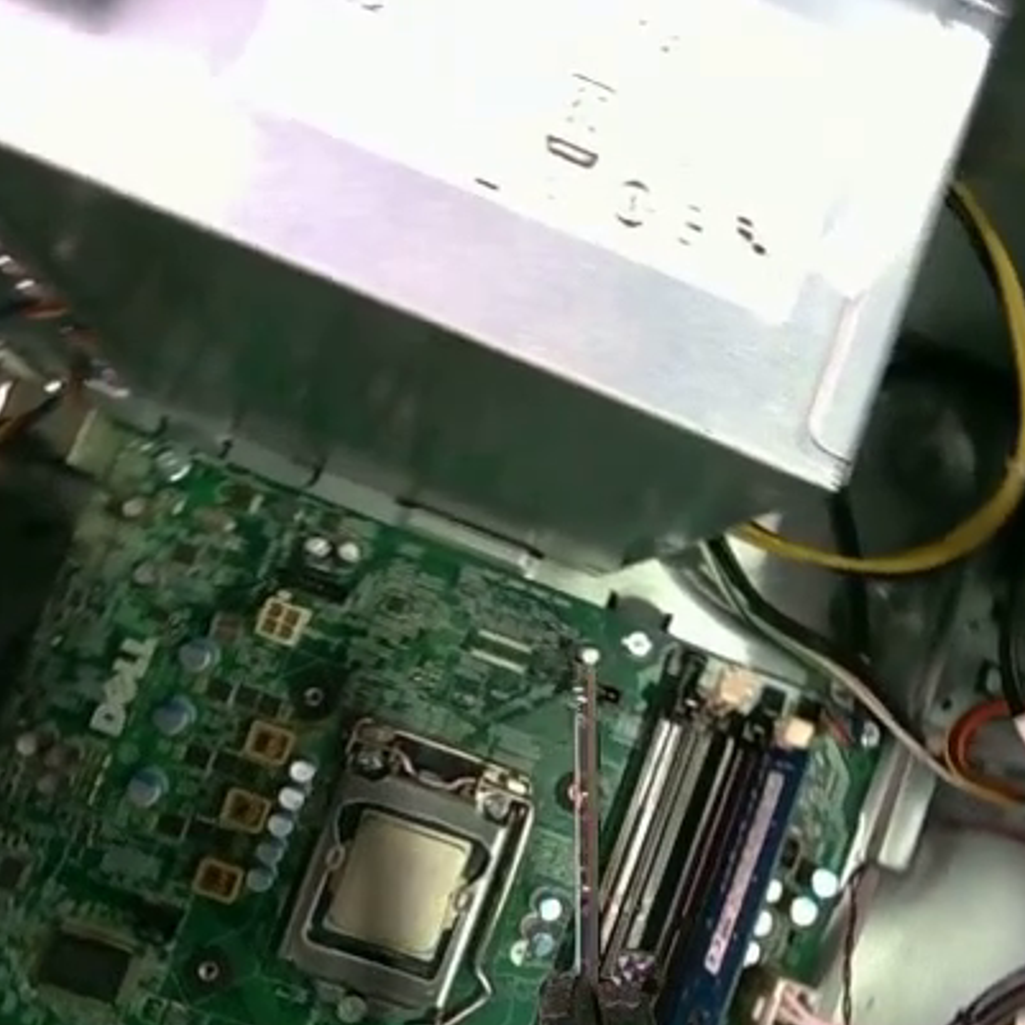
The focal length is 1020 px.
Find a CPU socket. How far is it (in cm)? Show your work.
Position in the image: (425, 837)
Edge pixels: (375, 1001), (455, 751)
Size in pixels = sqrt((455 - 375)**2 + (1001 - 751)**2) = 262 px
Real size ~ 6.8 cm
Distance from the camera = focal length * real size / size in pixels = 1020 * 6.8 / 262 = 26.5 cm
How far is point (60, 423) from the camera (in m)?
0.228
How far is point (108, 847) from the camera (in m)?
0.257
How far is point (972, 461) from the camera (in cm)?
30.9
